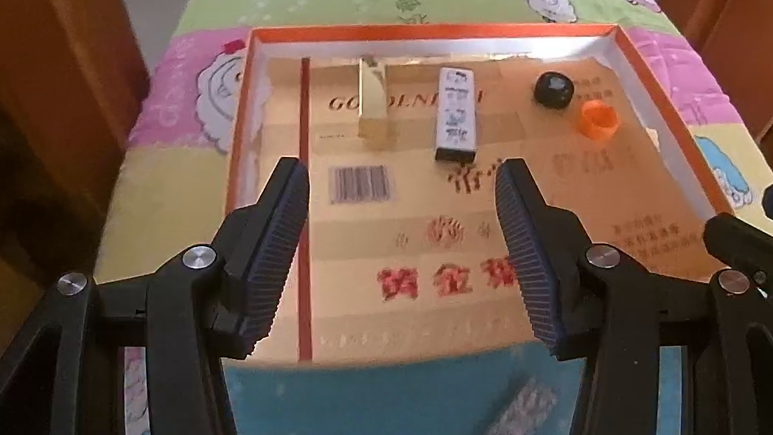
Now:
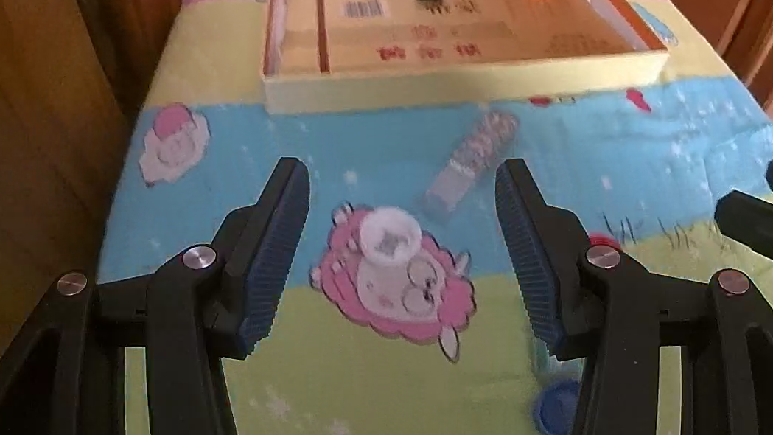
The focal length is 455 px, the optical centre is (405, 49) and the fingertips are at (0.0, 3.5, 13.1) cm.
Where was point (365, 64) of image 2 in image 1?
[359, 312]
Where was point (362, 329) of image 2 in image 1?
out of view
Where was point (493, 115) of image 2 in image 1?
[530, 392]
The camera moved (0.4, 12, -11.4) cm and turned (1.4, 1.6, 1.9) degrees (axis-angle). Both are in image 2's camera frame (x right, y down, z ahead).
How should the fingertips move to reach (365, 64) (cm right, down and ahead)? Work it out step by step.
Match in image 1: (359, 312)
Lens distortion: too large to triangulate
Estimated depth ≈ 30.4 cm
Right of the camera = (x - centre x) × depth / focal length = (365 - 405) × 30.4 / 455 = -2.7 cm
Down from the camera = (y - centre y) × depth / focal length = (64 - 49) × 30.4 / 455 = 1.0 cm
From the fingertips = (right, down, depth) - fingertips = (-2.7, 1.0, 30.4) - (0.0, 3.5, 13.1) = (-2.7, -2.5, 17.3) cm
If I closed now, would that point be between the fingertips? no
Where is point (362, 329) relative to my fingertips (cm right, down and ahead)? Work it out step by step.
Match in image 1: out of view, so can't triangulate
Estimated depth ≈ 18.2 cm
Right of the camera ≈ -2.0 cm
Down from the camera ≈ 13.1 cm
From the fingertips = (right, down, depth) - fingertips = (-2.0, 13.1, 18.2) - (0.0, 3.5, 13.1) = (-2.0, 9.6, 5.1) cm
If I closed now, would that point be between the fingertips? no
